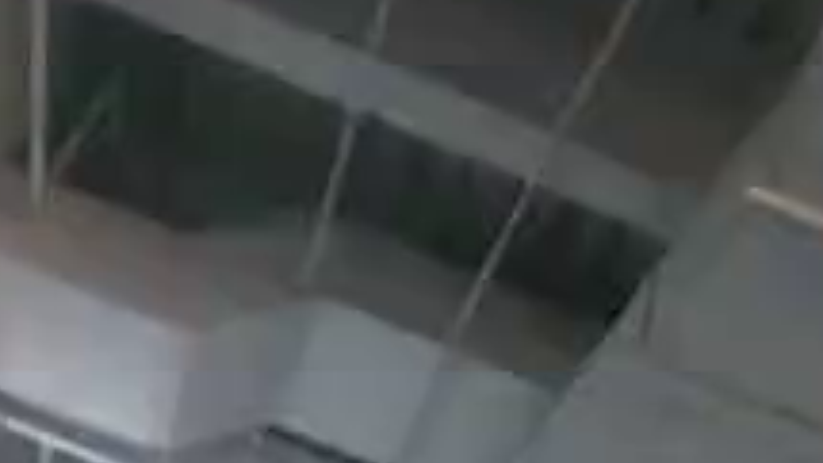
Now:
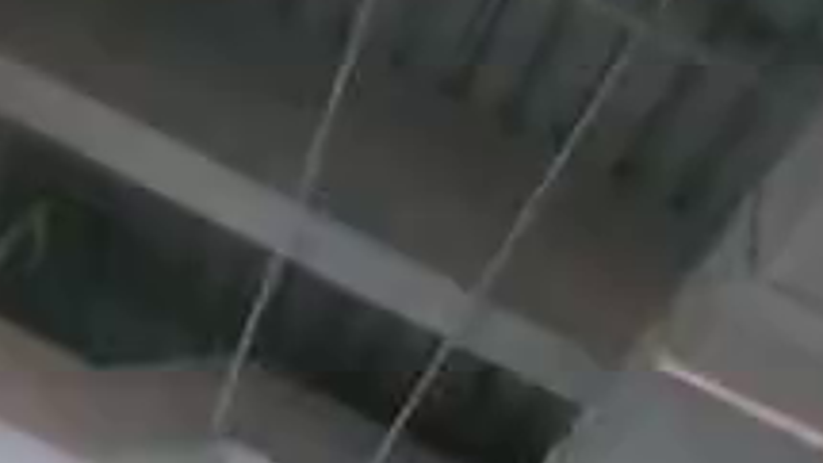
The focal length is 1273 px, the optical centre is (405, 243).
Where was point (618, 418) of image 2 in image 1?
[706, 250]
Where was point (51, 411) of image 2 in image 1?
[146, 280]
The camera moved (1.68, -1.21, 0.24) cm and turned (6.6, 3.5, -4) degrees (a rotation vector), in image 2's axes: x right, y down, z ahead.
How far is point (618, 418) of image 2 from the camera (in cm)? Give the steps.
Match in image 1: (706, 250)
Lens distortion: small
Without the rotation = (706, 250) rotated by (-6.6, -3.5, 4) degrees = (621, 415)
Parallax in x = 621 - 618 = 3 px, too small to triangulate
Estimated depth: about 309.5 cm
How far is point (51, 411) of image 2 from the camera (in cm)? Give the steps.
Match in image 1: (146, 280)
Lens distortion: small
Without the rotation = (146, 280) rotated by (-6.6, -3.5, 4) degrees = (54, 408)
Parallax in x = 54 - 51 = 3 px, too small to triangulate
Estimated depth: about 505.6 cm
